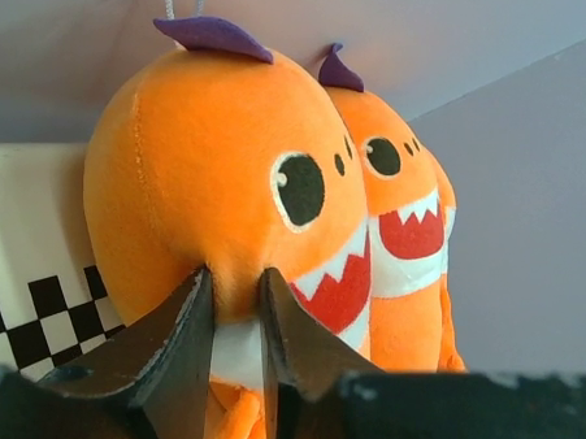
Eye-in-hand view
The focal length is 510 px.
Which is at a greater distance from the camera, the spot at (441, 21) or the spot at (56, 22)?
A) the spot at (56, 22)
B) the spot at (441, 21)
B
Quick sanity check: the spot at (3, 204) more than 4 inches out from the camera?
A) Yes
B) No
A
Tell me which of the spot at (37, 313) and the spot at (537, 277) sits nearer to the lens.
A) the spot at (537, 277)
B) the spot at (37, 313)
B
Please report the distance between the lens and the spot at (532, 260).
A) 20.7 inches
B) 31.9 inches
A
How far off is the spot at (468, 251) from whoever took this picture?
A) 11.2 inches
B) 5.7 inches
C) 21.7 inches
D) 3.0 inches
C
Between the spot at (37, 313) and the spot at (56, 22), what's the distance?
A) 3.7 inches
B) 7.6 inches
A
